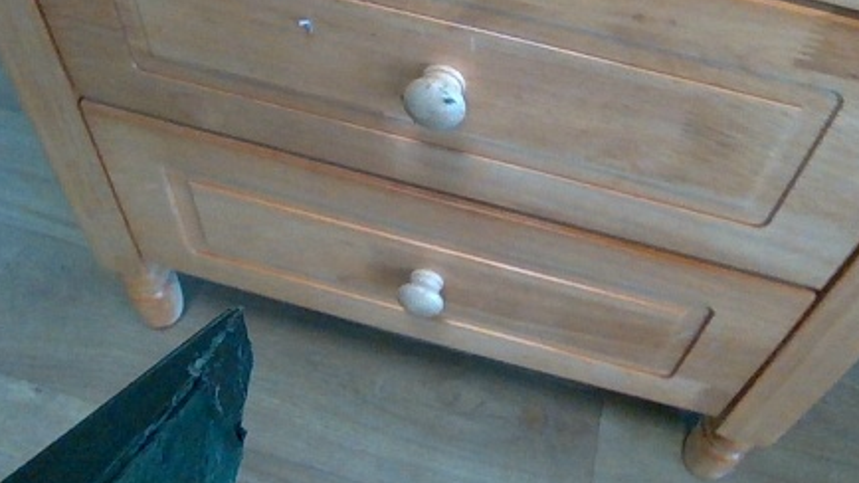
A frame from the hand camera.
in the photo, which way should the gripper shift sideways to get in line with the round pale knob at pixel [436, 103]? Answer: left
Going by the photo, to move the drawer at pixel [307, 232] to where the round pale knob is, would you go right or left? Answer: right
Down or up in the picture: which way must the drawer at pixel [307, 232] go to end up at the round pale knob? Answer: up
